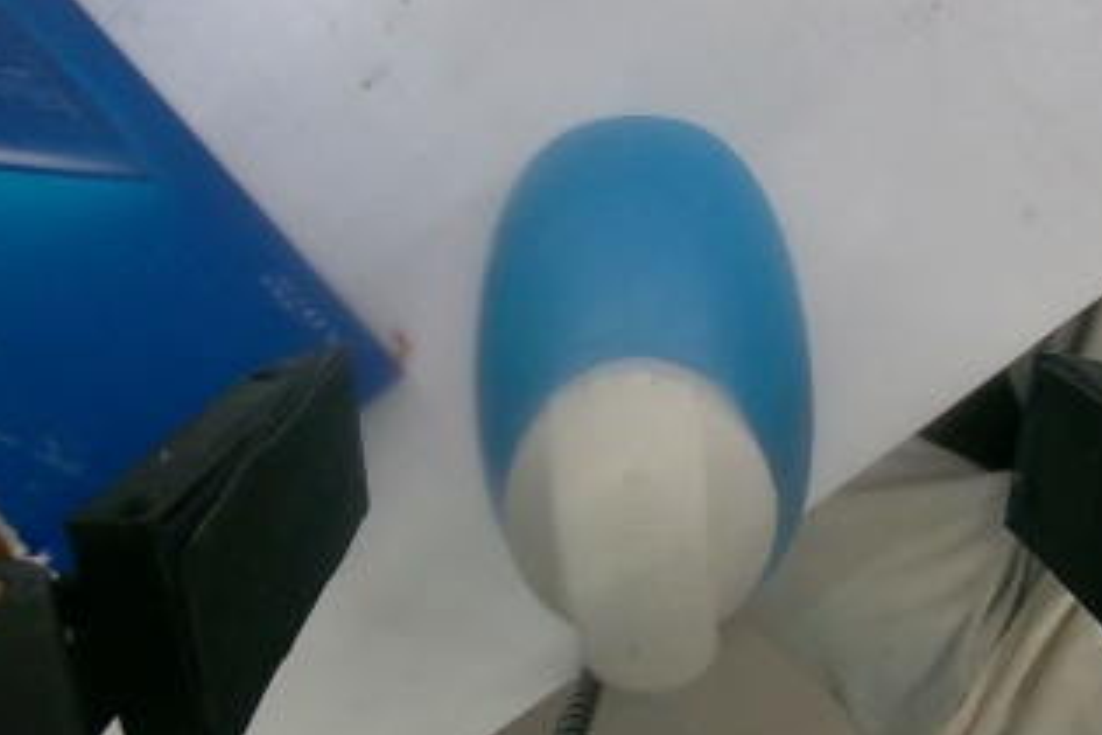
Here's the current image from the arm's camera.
- If this photo were printed and then turned round through a full circle, which side would the blue carton near 92,285 be on, right or left?
- Left
- If the photo is cropped starting at the upper edge, would the bottle near 641,355 be removed before the white cap near 641,509?
- Yes
- If a hand at the photo's centre retreats from the blue carton near 92,285, does it go right or left?
- Right
